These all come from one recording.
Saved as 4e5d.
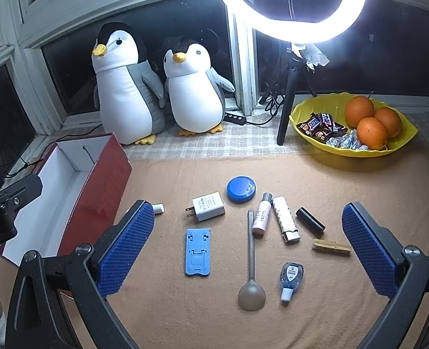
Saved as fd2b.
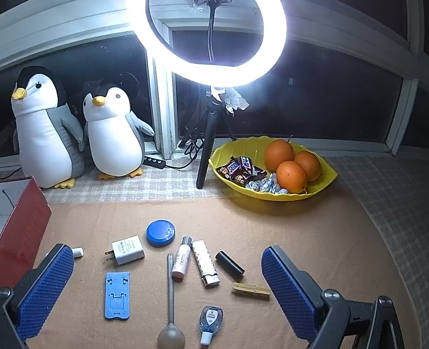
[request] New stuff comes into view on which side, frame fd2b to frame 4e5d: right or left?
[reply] left
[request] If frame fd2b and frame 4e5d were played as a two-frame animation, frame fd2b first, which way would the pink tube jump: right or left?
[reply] right
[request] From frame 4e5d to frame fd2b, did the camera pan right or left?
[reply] right
